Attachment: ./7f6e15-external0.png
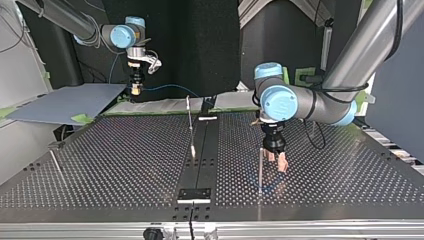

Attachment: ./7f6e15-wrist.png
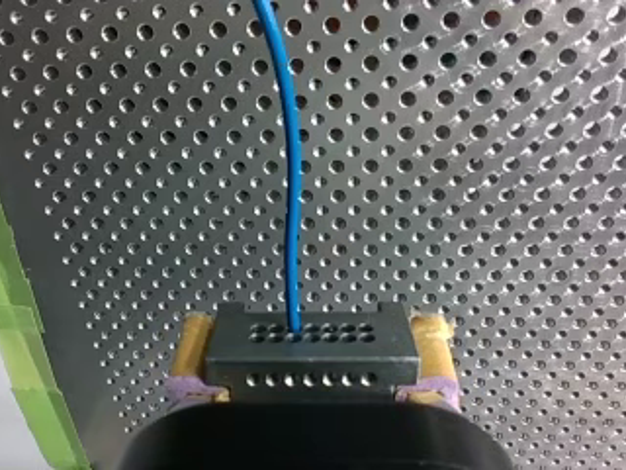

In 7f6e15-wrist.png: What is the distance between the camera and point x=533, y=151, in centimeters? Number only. 33.9
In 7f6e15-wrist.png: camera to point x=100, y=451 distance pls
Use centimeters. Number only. 53.2
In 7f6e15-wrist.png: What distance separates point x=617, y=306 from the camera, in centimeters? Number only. 39.2
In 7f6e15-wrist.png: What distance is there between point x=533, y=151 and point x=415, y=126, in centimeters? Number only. 6.9
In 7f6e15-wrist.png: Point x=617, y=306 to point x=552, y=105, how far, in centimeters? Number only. 15.4
